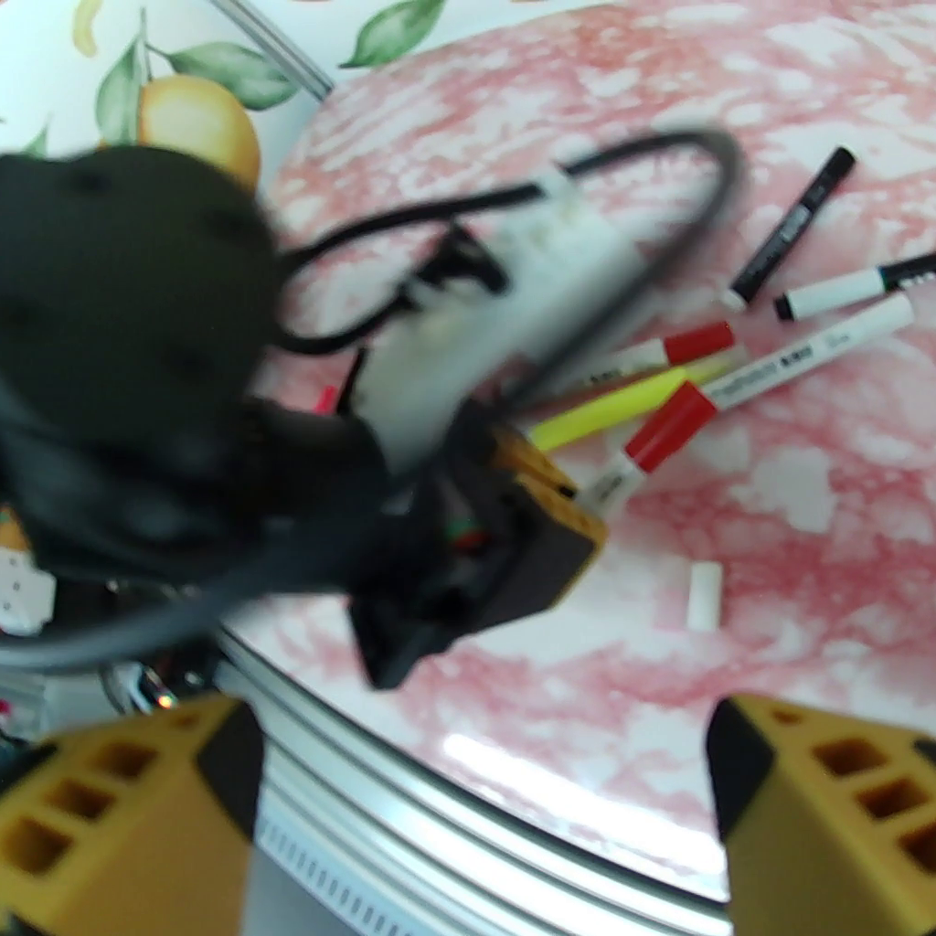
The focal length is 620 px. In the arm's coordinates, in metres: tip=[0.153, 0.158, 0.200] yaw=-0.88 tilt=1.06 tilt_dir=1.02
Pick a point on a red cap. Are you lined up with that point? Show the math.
Red cap: at (686, 414)
Spot straight below the gripper: (718, 725)
Gap right in the picture: about 0.017 m (measured parallel to the ground, though from here the point appears left of the landing spot)
Gap up in the picture: about 0.115 m
Picture right, in the arm's axes = (cos(yaw), sin(yaw)) = (cos(-0.88), sin(-0.88)) = (0.637, -0.771)
Picture up, in the arm's axes = (-sin(yaw), cos(yaw)) = (0.771, 0.637)
Move = gap right * picture right + gap up * picture up = 0.017 * (0.637, -0.771) + 0.115 * (0.771, 0.637) = (0.099, 0.060) m
Goal = tip + move = (0.153, 0.158) + (0.099, 0.060) = (0.252, 0.218) m
Length of the move = sqrt(0.099^2 + 0.060^2) = 0.116 m
Lined up (within 0.02 m)? 0.116 >= 0.02, so no
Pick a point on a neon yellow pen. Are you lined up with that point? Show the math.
Neon yellow pen: at (576, 420)
Spot straight below the gripper: (718, 725)
Gap right in the picture: about -0.054 m
Gap up in the picture: about 0.168 m
Picture right, in the arm's axes = (cos(yaw), sin(yaw)) = (cos(-0.88), sin(-0.88)) = (0.637, -0.771)
Picture up, in the arm's axes = (-sin(yaw), cos(yaw)) = (0.771, 0.637)
Move = gap right * picture right + gap up * picture up = -0.054 * (0.637, -0.771) + 0.168 * (0.771, 0.637) = (0.095, 0.149) m
Goal = tip + move = (0.153, 0.158) + (0.095, 0.149) = (0.248, 0.307) m
Length of the move = sqrt(0.095^2 + 0.149^2) = 0.177 m
Lined up (within 0.02 m)? 0.177 >= 0.02, so no
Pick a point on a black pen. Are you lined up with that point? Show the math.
Black pen: at (774, 249)
Spot straight below the gripper: (718, 725)
Gap right in the picture: about 0.081 m
Gap up in the picture: about 0.236 m
Picture right, in the arm's axes = (cos(yaw), sin(yaw)) = (cos(-0.88), sin(-0.88)) = (0.637, -0.771)
Picture up, in the arm's axes = (-sin(yaw), cos(yaw)) = (0.771, 0.637)
Move = gap right * picture right + gap up * picture up = 0.081 * (0.637, -0.771) + 0.236 * (0.771, 0.637) = (0.234, 0.088) m
Goal = tip + move = (0.153, 0.158) + (0.234, 0.088) = (0.387, 0.246) m
Length of the move = sqrt(0.234^2 + 0.088^2) = 0.250 m
Lined up (within 0.02 m)? 0.250 >= 0.02, so no
